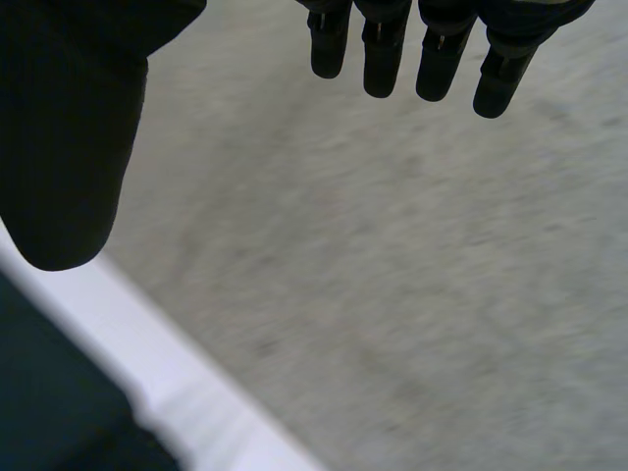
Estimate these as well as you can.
Operator: From where this photo was taken, how far away is pixel (410, 422)?
1. 51 centimetres
2. 24 centimetres
Robot: 1
Operator: I'm trying to figure out how much farther back pixel (181, 41) is than pixel (549, 235). Any idea?
1. 20 centimetres
2. 2 centimetres
3. 9 centimetres
4. 4 centimetres
Robot: 3
Operator: what is distance between pixel (429, 412) and pixel (325, 345)
1. 10 centimetres
2. 16 centimetres
Robot: 2
Operator: Please verify whether the lens is less than 74 centimetres from pixel (429, 412).
1. No
2. Yes
Robot: 2
Operator: Kindly provide the distance between pixel (181, 41) and pixel (410, 422).
1. 64 centimetres
2. 36 centimetres
Robot: 1
Operator: Tell me the distance between the camera and pixel (220, 94).
1. 27 centimetres
2. 57 centimetres
3. 19 centimetres
4. 40 centimetres
Robot: 2
Operator: How far is pixel (616, 110) to pixel (220, 94)?
1. 53 centimetres
2. 99 centimetres
Robot: 1
